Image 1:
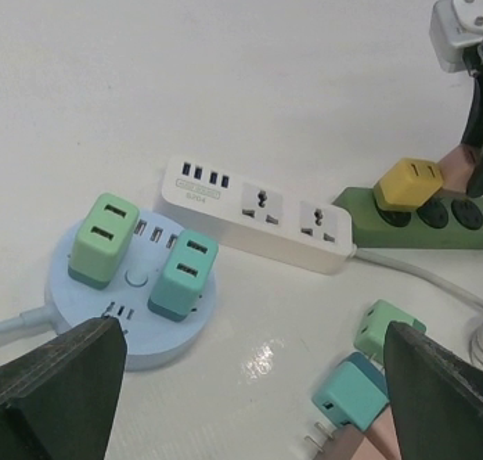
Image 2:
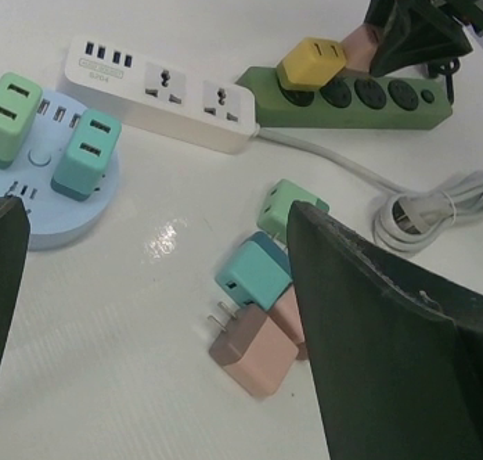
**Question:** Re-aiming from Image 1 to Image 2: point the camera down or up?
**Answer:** down

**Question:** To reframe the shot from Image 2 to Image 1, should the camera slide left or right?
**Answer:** left

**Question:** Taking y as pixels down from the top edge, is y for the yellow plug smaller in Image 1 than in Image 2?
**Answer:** no

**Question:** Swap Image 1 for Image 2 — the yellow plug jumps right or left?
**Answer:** left

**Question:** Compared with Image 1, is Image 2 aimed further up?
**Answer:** no

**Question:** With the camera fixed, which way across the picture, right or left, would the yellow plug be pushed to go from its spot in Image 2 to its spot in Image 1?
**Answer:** right

